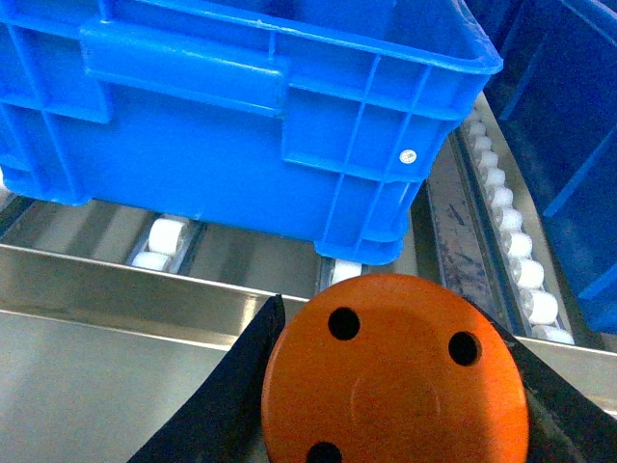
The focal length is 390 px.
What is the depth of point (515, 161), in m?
0.50
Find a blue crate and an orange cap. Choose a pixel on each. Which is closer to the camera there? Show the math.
Blue crate: pixel (266, 116), depth: about 21.7 cm
Orange cap: pixel (388, 370), depth: about 6.5 cm
Comparison: 6.5 < 21.7
Closer to the camera: orange cap
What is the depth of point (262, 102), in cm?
19.6
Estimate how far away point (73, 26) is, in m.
0.20
